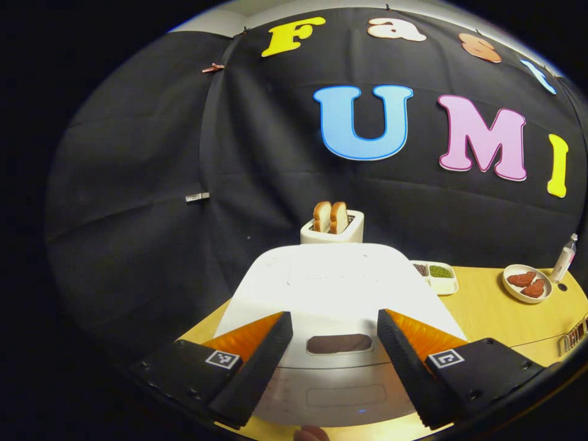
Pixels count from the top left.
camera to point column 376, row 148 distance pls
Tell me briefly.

Estimated at 52.2 cm.

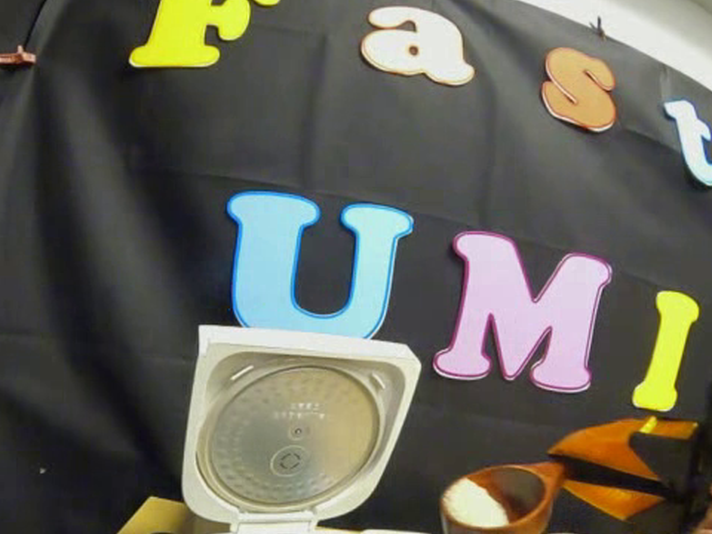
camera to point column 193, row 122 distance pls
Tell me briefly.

Estimated at 81.8 cm.

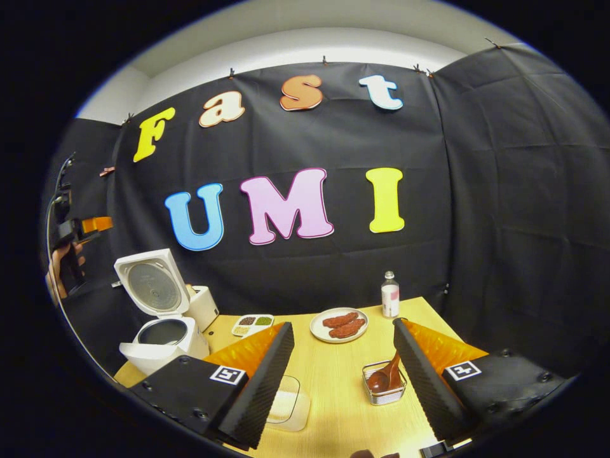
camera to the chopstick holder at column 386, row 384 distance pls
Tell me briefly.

Estimated at 26.6 cm.

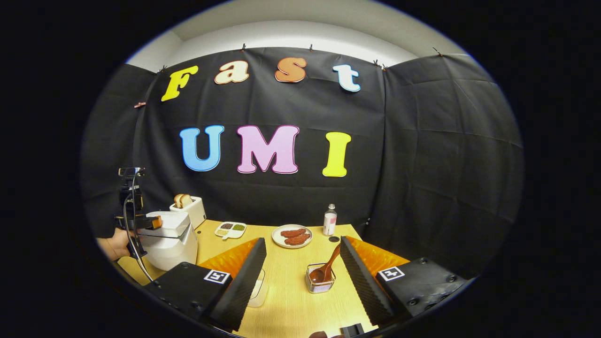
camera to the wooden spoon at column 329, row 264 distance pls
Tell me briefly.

Estimated at 37.6 cm.

